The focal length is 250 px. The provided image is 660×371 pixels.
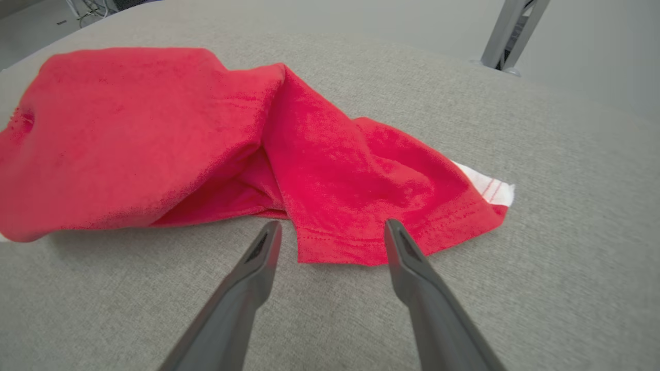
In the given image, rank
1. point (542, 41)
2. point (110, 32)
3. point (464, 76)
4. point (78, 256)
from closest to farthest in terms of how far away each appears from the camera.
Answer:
point (78, 256) → point (464, 76) → point (110, 32) → point (542, 41)

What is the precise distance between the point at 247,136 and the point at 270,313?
0.091 metres

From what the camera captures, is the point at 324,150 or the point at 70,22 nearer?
the point at 324,150

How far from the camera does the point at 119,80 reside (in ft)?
0.451

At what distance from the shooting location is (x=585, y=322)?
125 millimetres

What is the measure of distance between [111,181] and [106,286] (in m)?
0.080

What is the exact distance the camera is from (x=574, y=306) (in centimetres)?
12.9

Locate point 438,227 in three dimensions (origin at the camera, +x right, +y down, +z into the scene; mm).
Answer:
(58, 11, 136)

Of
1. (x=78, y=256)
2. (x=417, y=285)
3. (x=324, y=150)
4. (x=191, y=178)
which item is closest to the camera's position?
(x=417, y=285)

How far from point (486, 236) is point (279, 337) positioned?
0.131 meters

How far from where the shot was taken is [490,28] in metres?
0.458

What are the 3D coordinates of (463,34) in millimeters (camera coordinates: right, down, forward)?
(259, -335, 486)

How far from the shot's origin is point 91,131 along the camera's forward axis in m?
0.124

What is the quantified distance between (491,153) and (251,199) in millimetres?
176

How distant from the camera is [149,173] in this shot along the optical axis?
11.3 cm

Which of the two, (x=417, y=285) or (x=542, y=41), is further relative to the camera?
(x=542, y=41)

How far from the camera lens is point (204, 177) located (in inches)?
4.46

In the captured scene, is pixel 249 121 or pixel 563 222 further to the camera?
pixel 563 222

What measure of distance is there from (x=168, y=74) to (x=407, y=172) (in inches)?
5.70

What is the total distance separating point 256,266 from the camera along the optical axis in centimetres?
8.0

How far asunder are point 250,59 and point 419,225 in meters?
0.256

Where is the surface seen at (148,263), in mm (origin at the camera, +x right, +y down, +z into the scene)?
(-113, 35, 155)

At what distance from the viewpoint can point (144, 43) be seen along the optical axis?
0.315 m
